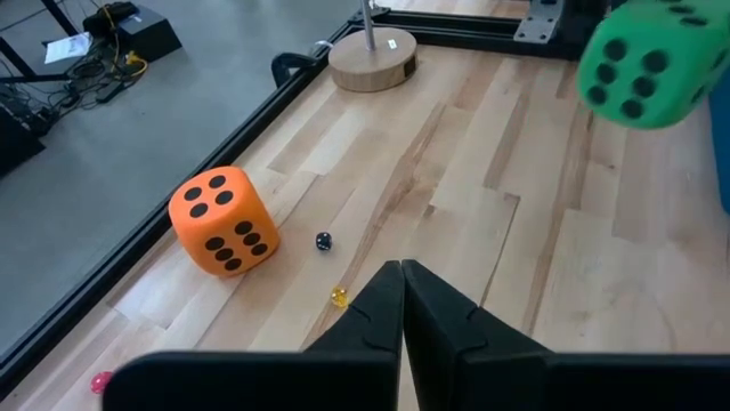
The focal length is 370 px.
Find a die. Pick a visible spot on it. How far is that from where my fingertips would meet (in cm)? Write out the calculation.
Where the fingertips would meet: pixel (402, 273), depth ≈ 11.0 cm
Die: pixel (224, 226), depth ≈ 33.2 cm
Ahead = object depth - fingertip depth = 33.2 - 11.0 = 22.2 cm
Right of the fingertips ≈ -14.0 cm
Down from the fingertips ≈ -0.3 cm
Straight-line distance = √(ahead² + right² + down²) = √(22.2² + (-14.0)² + (-0.3)²) = 26.2 cm
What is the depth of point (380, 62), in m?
0.547
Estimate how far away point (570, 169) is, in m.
0.406
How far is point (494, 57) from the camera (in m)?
0.568
